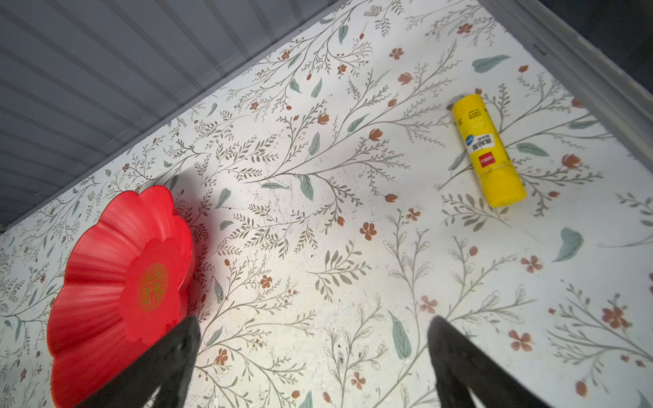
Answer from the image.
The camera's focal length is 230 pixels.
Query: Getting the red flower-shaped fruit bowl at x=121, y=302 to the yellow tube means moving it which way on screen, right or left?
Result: right
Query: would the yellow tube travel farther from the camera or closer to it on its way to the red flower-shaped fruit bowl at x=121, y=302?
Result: farther
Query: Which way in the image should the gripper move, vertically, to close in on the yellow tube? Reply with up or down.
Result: up
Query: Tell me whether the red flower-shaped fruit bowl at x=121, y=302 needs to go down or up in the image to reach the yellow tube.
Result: up
